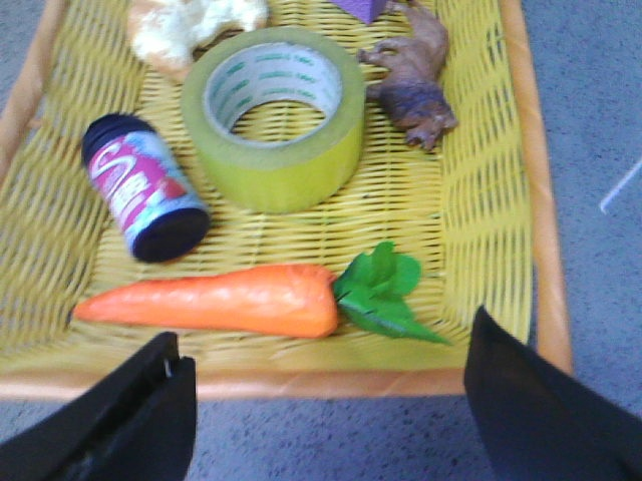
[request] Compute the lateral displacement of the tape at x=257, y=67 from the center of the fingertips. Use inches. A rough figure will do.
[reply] Left by 2 in
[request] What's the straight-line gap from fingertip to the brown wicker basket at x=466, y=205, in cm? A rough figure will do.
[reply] 20 cm
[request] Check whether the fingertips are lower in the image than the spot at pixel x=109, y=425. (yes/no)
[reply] No
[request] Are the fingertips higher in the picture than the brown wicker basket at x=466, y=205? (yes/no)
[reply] No
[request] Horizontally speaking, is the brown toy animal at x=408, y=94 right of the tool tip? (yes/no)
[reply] Yes
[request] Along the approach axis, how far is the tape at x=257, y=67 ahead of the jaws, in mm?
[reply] 249 mm
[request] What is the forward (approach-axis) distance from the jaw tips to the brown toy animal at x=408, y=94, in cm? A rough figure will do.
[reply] 24 cm
